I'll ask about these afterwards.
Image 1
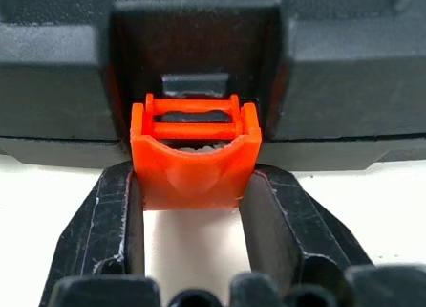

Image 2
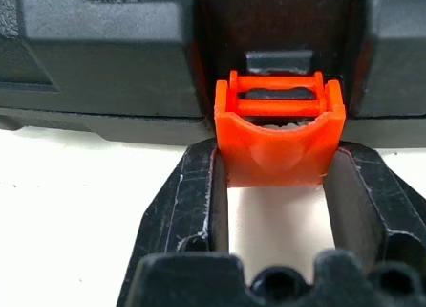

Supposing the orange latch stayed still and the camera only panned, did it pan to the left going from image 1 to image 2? yes
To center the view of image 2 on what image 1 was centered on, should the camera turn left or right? right
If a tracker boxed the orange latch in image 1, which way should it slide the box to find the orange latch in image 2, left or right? right
